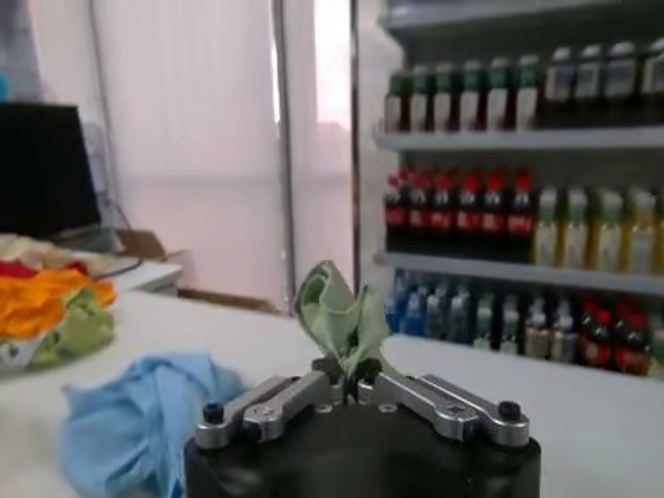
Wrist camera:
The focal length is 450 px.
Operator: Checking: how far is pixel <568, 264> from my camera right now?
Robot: 1.19 m.
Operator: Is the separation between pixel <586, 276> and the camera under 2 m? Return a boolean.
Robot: True
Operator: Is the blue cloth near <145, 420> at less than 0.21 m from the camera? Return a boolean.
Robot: False
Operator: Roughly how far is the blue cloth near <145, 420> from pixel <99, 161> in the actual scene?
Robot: 2.64 m.
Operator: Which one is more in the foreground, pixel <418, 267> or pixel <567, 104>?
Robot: Pixel <567, 104>.
